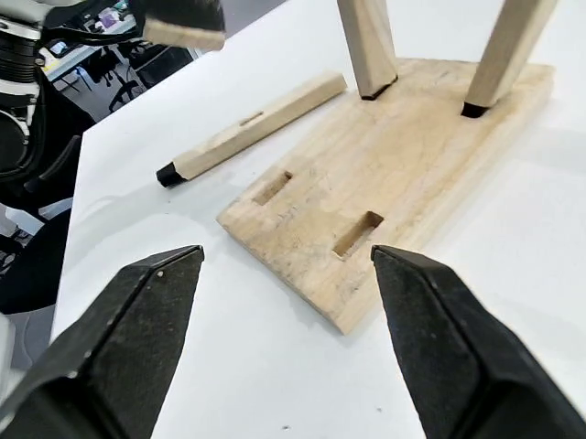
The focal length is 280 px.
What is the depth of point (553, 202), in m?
0.164
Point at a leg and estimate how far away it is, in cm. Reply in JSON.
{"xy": [522, 20], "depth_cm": 14.4}
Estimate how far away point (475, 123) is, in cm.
18.9
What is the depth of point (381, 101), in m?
0.242
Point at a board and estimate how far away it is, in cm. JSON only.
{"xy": [383, 171], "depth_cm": 19.5}
